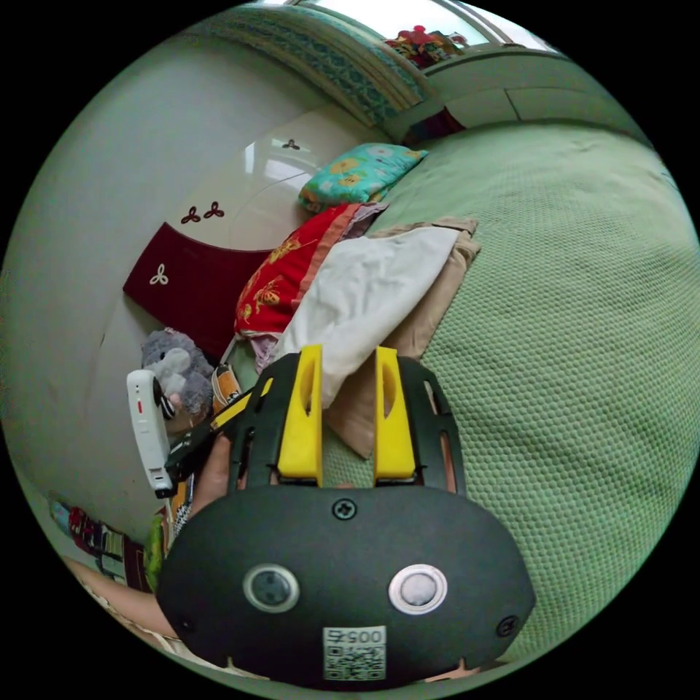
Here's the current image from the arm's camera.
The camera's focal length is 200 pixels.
- the spot at pixel column 329, row 447 camera depth: 11in
- the spot at pixel column 518, row 457 depth: 5in
- depth of the spot at pixel column 431, row 194: 17in
- estimated depth of the spot at pixel column 359, row 400: 10in
